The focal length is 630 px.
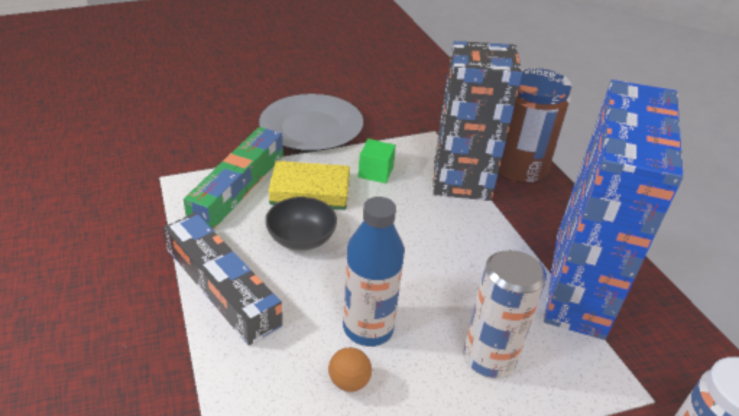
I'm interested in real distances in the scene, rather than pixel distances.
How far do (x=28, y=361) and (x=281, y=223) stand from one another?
0.333 metres

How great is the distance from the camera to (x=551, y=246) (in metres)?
0.814

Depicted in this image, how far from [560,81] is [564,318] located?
320 millimetres

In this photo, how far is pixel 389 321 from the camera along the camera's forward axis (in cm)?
65.5

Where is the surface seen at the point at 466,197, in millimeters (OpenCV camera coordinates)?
(128, -15, 870)

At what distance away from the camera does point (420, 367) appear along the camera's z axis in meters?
0.654

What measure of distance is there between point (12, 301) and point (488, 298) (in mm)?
524

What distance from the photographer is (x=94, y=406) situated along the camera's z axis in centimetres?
58.8

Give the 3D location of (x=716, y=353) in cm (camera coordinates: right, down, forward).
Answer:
(35.6, 15.1, 70.4)

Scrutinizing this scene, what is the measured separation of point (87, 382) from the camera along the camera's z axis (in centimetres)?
60.8

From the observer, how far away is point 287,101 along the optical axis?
1018 mm

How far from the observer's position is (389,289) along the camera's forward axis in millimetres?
619

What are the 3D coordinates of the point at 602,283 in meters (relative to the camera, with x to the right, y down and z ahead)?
(0.228, 0.075, 0.656)

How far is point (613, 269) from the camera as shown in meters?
0.641

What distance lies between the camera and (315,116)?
1.007 meters
